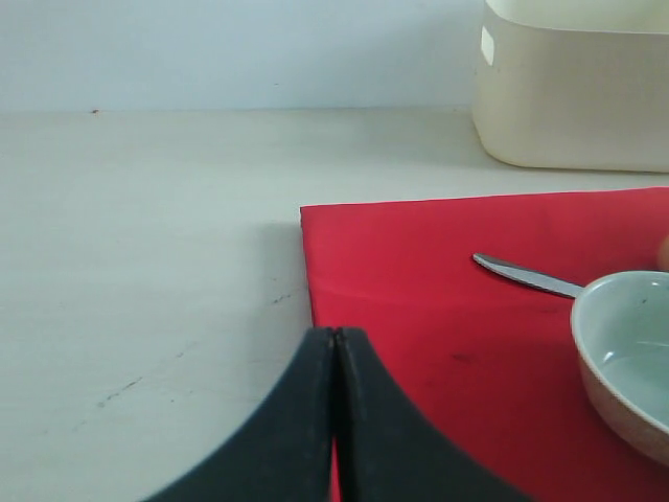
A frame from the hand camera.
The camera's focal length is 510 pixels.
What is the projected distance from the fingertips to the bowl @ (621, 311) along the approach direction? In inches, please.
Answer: ~6.5 in
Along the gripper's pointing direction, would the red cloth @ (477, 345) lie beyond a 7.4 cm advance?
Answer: Yes
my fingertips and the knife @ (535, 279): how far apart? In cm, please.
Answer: ~28.1 cm
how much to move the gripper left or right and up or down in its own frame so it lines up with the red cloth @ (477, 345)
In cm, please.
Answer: Right: 8.8 cm; down: 11.0 cm
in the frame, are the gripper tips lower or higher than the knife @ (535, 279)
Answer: Lower
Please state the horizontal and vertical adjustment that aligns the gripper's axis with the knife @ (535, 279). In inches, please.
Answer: Right: 5.5 in; down: 3.5 in
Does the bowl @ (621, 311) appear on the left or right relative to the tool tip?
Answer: Right
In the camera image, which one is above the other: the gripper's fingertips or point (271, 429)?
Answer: The gripper's fingertips
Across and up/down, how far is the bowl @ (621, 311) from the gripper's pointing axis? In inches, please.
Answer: Right: 6.6 in; down: 3.2 in
